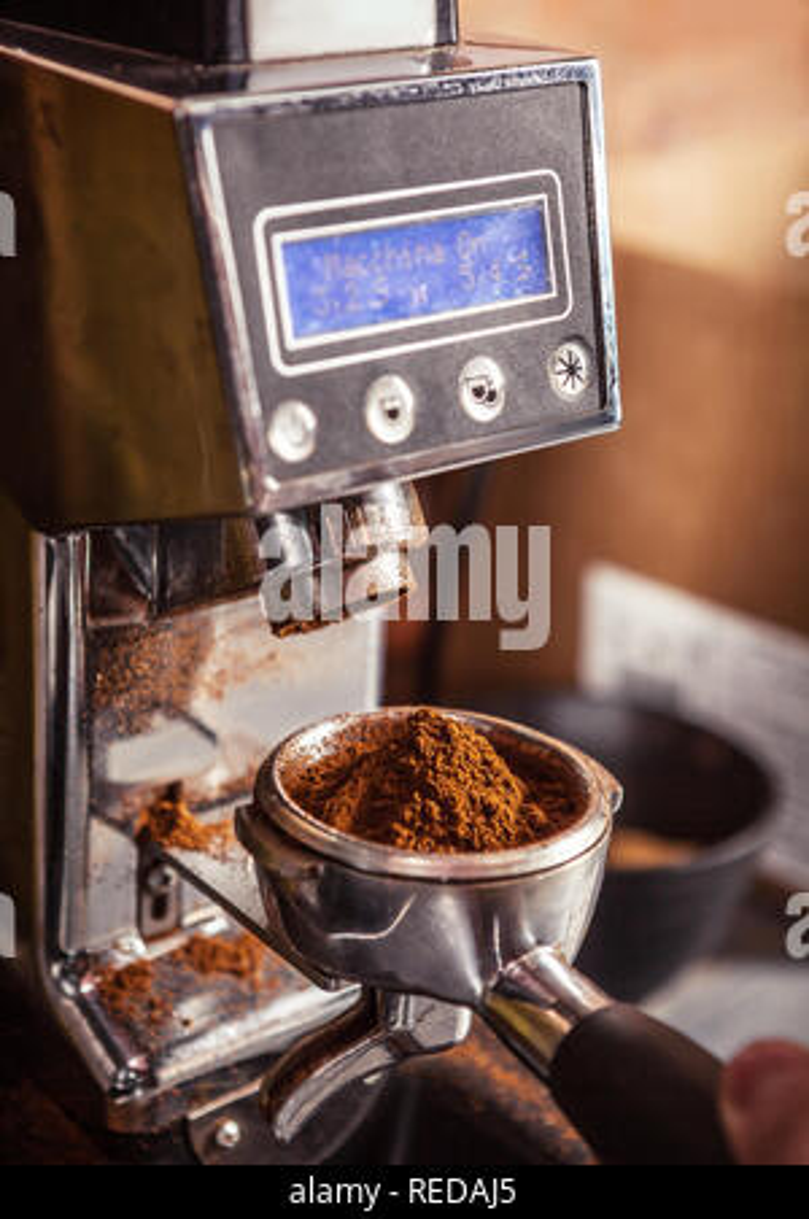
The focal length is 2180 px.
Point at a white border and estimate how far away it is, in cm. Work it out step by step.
Location: (392, 219)
Edge pixels: (262, 300), (564, 235)
Apparent span = sqrt((564 - 262)^2 + (300 - 235)^2) = 309 px
Real span ≈ 7.2 cm
Depth = focal length * real span / apparent span = 2180 * 7.2 / 309 = 50.8 cm
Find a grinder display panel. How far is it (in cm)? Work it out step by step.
Location: (413, 273)
Edge pixels: (246, 430), (597, 101)
Apparent span = sqrt((597 - 246)^2 + (430 - 101)^2) = 481 px
Real span ≈ 11.7 cm
Depth = focal length * real span / apparent span = 2180 * 11.7 / 481 = 53.0 cm
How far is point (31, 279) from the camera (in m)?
0.557
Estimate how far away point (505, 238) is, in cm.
54.9
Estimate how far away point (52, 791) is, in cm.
62.5
